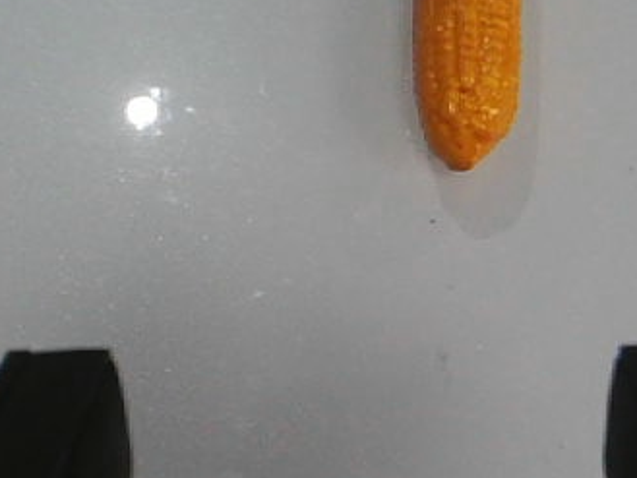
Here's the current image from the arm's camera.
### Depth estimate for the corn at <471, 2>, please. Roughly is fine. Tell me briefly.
Roughly 34cm.

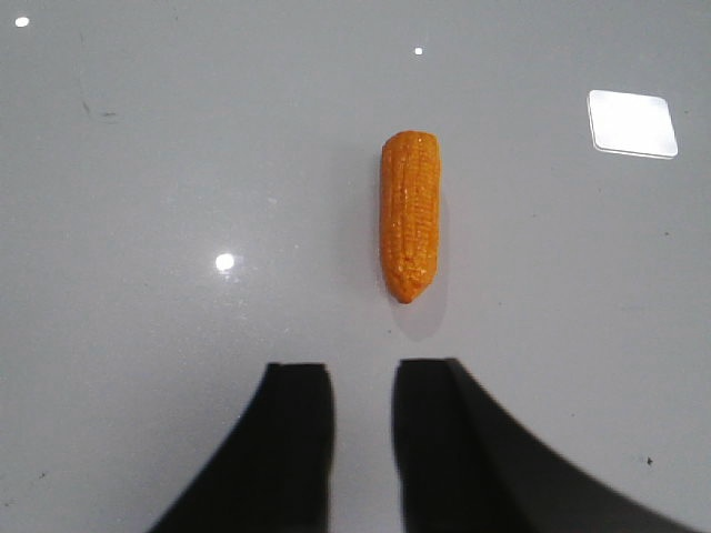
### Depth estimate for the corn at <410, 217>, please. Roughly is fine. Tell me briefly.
Roughly 36cm.

